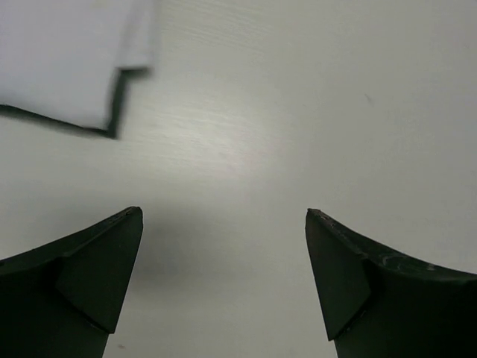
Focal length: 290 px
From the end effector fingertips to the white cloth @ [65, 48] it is 22cm.
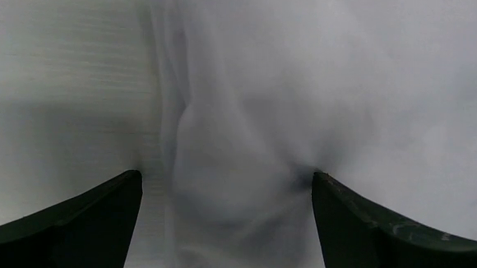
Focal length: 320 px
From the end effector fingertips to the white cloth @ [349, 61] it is 8cm.
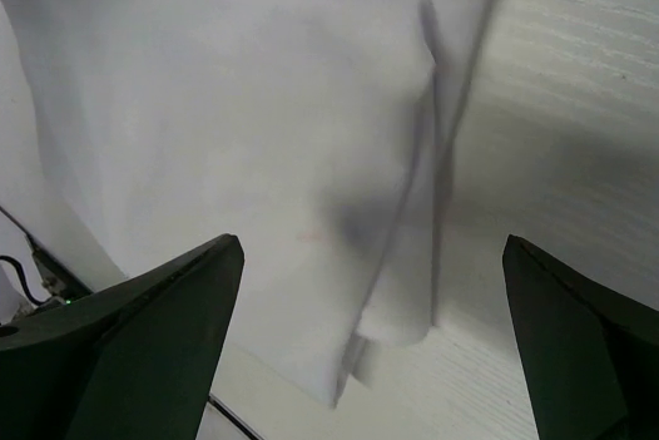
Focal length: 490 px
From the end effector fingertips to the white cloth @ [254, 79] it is 10cm.
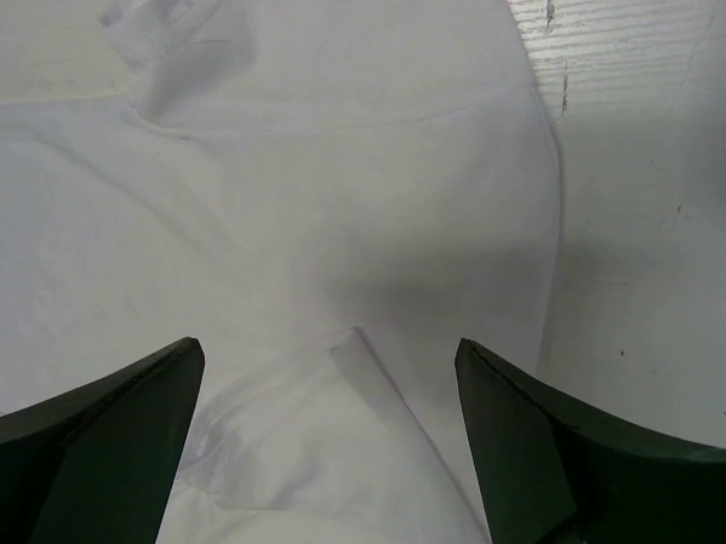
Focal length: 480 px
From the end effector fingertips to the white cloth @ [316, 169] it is 11cm.
